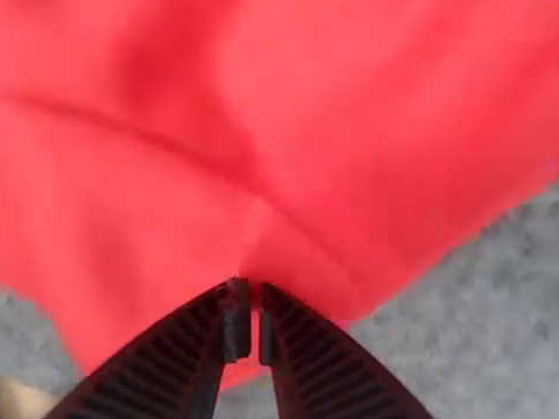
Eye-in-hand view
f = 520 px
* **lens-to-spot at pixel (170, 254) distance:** 15.2 centimetres.
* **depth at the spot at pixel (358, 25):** 12.1 centimetres.
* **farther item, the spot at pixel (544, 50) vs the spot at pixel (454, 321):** The spot at pixel (454, 321).
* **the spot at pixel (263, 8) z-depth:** 12.1 centimetres.
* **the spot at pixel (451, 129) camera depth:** 12.8 centimetres.
